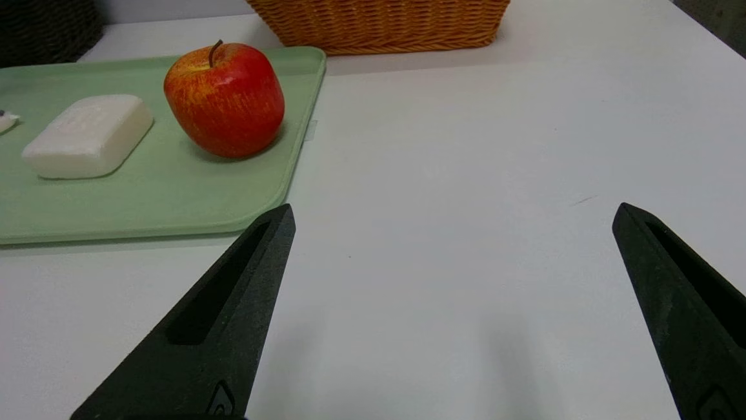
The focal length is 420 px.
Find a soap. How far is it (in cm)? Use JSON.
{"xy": [84, 144], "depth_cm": 30.5}
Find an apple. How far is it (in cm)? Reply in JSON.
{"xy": [222, 88], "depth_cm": 27.5}
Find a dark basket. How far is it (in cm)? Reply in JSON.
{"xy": [50, 28], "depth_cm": 44.9}
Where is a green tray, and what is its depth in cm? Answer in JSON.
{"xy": [179, 191], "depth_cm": 30.2}
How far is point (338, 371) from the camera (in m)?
0.200
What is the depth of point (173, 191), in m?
0.302
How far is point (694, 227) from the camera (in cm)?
25.0
